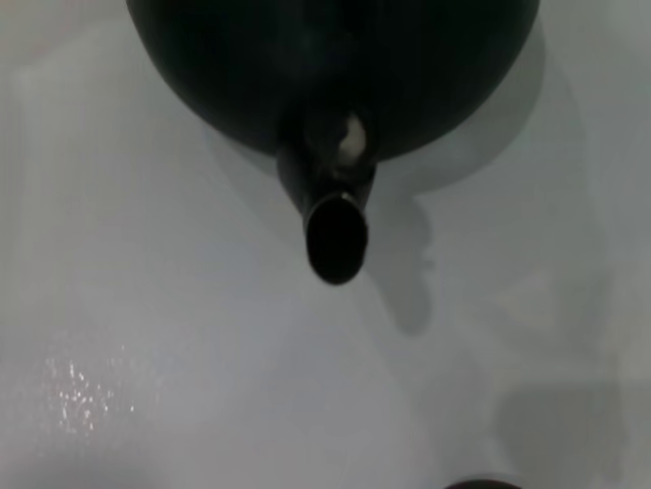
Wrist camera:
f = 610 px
[request] Measure the straight-line distance from the spot at (558,157) to the spot at (403,325). Report lengths in mm. Tell me briefly.
[reply] The spot at (403,325) lies at a distance from the spot at (558,157) of about 89 mm.
[request] What depth would a depth sensor at the camera report for the spot at (626,200)? Report lengths in mm. Tell me briefly.
[reply] The range from the camera to the spot at (626,200) is 233 mm.
[request] How far off is the spot at (558,157) from whoever took this picture? Report lengths in mm. Tell me briefly.
[reply] The spot at (558,157) lies at roughly 236 mm from the camera.
[request] Compute the norm of the vector from the spot at (254,466) to the spot at (400,180). Report lengths in mm. Tell me briefly.
[reply] From the spot at (254,466) to the spot at (400,180) it is 112 mm.
[request] How distant is the spot at (309,393) from the spot at (216,396)? Report lengths in mm. Tell me briefly.
[reply] The distance separating the spot at (216,396) and the spot at (309,393) is roughly 31 mm.
